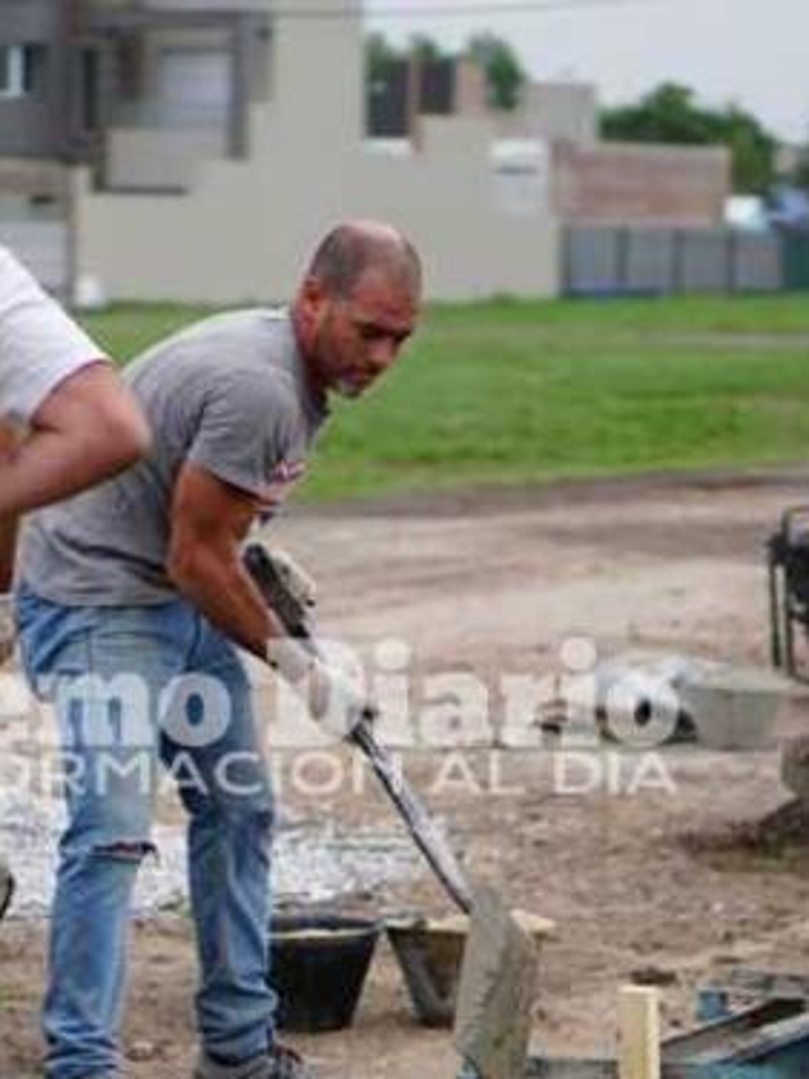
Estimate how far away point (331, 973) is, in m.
9.516
